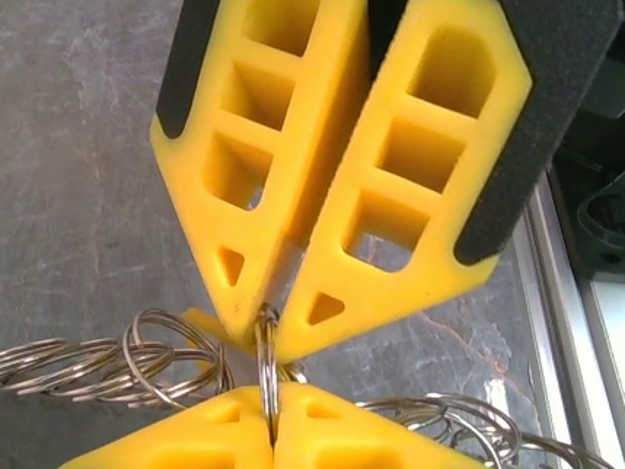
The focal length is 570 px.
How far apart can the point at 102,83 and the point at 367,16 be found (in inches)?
14.26

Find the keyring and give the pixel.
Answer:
(54,367)

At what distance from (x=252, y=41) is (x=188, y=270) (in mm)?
246

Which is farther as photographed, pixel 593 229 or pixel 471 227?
pixel 593 229

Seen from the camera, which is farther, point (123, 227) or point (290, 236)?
point (123, 227)

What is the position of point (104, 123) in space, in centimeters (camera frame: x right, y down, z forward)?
(-14.3, -7.7, 38.1)

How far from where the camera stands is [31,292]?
0.304 meters

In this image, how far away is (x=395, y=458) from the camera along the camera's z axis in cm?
7.2

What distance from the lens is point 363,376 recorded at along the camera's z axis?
0.292 meters

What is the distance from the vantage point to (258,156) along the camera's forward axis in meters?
0.092

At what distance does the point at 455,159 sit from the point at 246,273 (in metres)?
0.036

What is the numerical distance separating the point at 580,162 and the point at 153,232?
26.5cm

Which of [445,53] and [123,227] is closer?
[445,53]

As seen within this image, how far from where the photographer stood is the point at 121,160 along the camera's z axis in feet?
1.188

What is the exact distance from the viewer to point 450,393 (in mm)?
290

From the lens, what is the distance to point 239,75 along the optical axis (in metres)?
0.090

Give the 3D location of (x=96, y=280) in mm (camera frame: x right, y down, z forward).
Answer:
(-120, 26, 311)

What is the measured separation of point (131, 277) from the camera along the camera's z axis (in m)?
0.314
